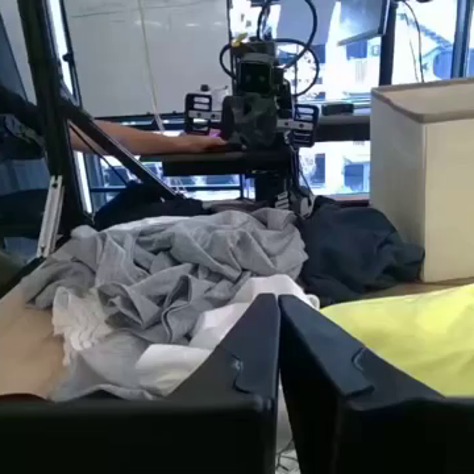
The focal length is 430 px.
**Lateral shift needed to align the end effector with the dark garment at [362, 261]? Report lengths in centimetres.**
11.9 cm to the right.

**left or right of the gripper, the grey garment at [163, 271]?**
Left.

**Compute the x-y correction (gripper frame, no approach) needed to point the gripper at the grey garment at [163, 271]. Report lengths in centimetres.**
8.9 cm to the left, then 12.3 cm down.

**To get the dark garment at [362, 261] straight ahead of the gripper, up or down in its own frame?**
Down.

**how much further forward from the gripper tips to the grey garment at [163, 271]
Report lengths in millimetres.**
285 mm.

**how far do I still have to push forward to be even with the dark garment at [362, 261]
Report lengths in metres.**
0.330 m.

